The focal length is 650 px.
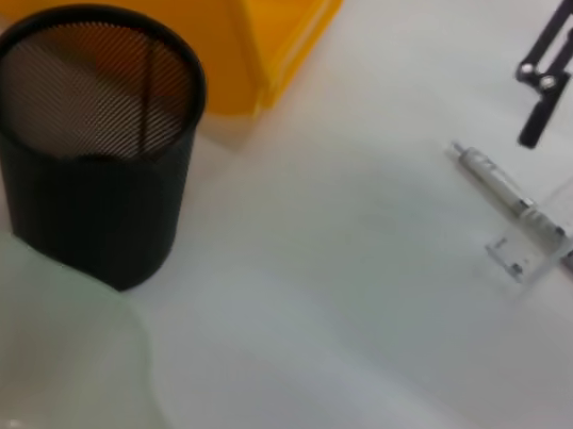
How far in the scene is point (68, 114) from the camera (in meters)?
0.299

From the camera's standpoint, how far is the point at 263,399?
297mm

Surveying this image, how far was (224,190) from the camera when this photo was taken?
35.4 centimetres

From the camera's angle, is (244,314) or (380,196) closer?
(244,314)

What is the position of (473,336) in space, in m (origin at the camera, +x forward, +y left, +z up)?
(0.341, -0.096, -0.063)

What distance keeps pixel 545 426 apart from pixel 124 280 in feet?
0.707

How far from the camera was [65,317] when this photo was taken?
9.94 inches

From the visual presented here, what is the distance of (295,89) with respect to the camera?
408 mm

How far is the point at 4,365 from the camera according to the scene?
263mm

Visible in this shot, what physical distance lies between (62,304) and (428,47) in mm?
317

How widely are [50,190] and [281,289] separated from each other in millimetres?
132

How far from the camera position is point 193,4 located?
0.998 feet

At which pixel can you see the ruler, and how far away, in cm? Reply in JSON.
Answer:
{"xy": [565, 220], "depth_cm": 38.9}

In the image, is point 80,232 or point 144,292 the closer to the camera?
point 80,232

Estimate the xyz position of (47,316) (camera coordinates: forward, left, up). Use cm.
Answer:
(25.4, 9.4, -4.0)

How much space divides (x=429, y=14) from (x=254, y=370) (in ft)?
0.998

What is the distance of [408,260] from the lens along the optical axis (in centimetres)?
35.8

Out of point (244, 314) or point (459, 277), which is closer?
point (244, 314)
